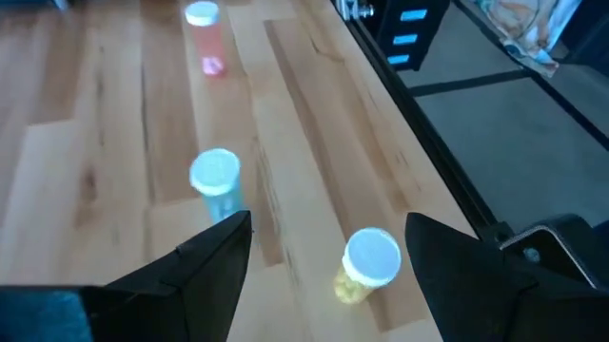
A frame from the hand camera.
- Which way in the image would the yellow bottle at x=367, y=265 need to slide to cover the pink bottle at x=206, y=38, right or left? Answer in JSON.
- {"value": "left"}
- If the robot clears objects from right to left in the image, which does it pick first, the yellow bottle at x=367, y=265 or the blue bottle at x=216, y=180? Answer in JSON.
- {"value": "the yellow bottle"}
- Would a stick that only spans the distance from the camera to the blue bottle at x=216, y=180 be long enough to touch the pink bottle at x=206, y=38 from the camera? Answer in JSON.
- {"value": "no"}
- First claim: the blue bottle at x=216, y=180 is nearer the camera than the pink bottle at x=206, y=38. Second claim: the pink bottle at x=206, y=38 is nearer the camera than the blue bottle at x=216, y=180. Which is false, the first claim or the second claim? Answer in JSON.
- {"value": "the second claim"}
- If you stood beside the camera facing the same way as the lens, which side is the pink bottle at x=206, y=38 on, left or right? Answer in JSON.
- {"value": "left"}
